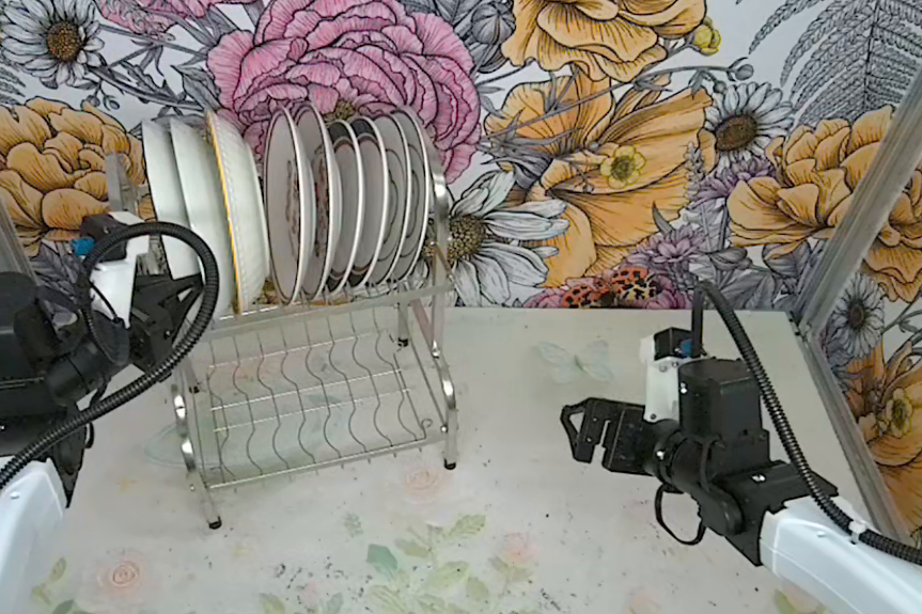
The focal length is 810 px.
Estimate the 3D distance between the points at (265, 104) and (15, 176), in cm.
35.9
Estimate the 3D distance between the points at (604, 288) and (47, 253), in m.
0.835
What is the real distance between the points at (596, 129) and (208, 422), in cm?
63.2
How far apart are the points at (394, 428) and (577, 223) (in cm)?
40.3
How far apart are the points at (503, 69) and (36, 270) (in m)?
0.735
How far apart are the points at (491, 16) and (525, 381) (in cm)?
48.8
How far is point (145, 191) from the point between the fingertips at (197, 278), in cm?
9.6
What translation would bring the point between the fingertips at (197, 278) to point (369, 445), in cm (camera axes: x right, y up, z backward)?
15.6, -17.7, -25.3
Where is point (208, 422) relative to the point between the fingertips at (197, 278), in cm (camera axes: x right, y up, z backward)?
-5.9, -14.9, -30.9
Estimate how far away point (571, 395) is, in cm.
111.1
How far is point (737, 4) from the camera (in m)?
0.923
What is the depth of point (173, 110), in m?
1.018
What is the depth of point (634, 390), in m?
1.119
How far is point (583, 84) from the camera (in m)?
0.998
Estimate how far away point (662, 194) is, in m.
1.117
